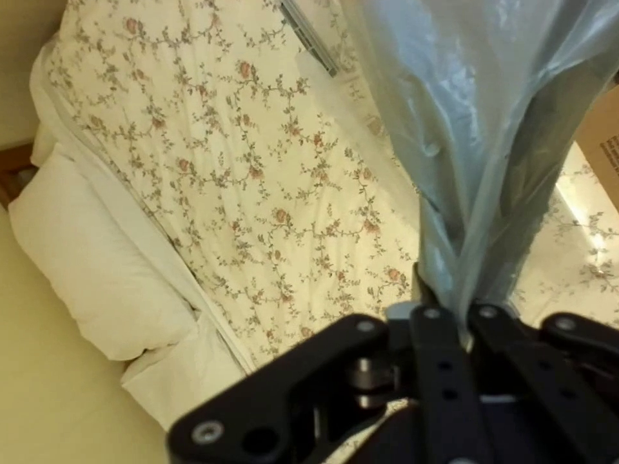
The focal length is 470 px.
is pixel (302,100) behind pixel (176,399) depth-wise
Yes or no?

no

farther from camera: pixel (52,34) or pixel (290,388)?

pixel (52,34)

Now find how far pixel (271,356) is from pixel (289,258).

0.39 m

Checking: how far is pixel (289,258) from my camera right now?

1.20 m

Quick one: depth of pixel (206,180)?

1.25 m

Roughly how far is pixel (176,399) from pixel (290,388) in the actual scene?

1.56 m

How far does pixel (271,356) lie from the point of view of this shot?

1.44 m

